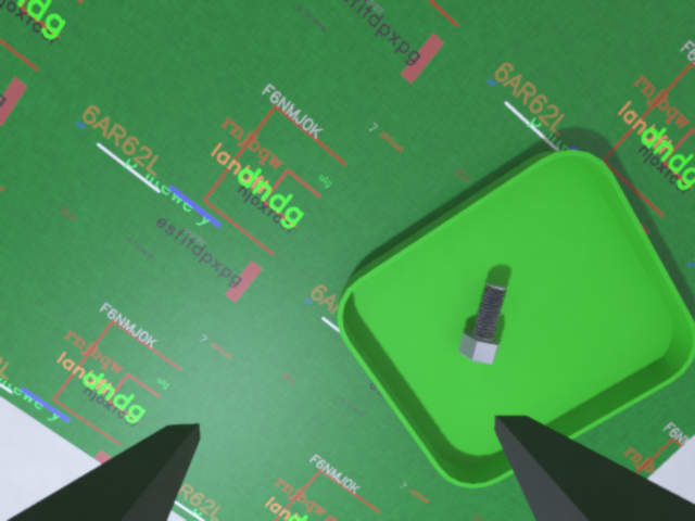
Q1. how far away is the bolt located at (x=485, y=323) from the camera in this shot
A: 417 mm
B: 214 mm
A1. A

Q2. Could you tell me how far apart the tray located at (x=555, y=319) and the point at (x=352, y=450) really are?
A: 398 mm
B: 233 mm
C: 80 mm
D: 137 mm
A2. B

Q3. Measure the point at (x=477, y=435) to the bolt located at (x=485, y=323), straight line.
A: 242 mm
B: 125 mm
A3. B

